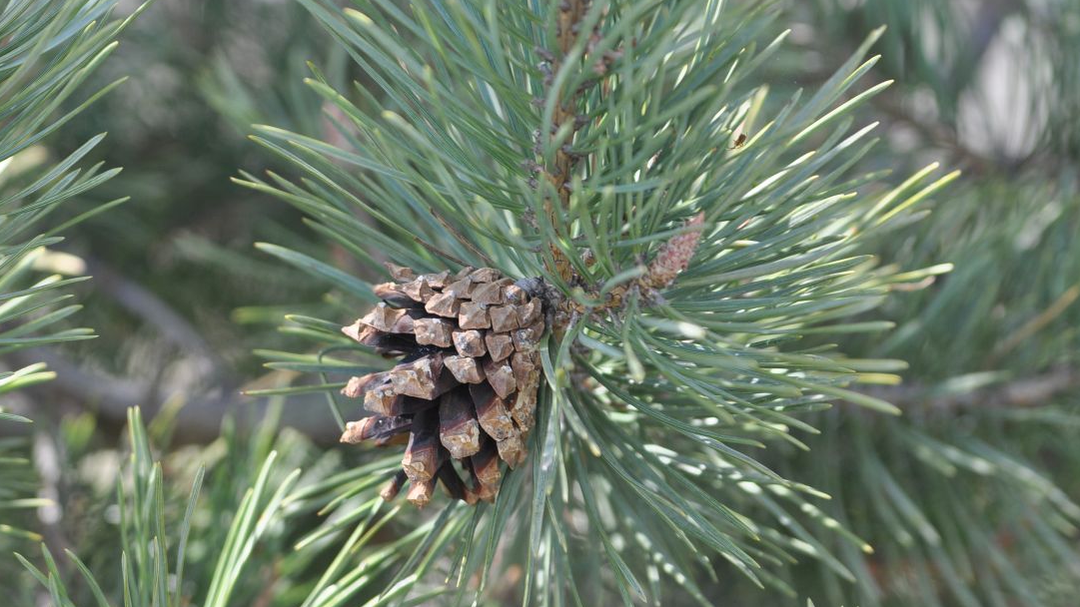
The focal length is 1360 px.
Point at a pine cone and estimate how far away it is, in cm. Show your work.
Location: (450, 379)
Edges: (448, 490), (456, 273)
Size in the image = √((456 - 448)² + (490 - 273)²) = 217 px
Actual size ≈ 4.2 cm
Depth = focal length × actual size / size in the image = 1360 × 4.2 / 217 = 26.3 cm
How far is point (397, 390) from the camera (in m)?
0.25
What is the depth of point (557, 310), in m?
0.27
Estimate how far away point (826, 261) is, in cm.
25.9
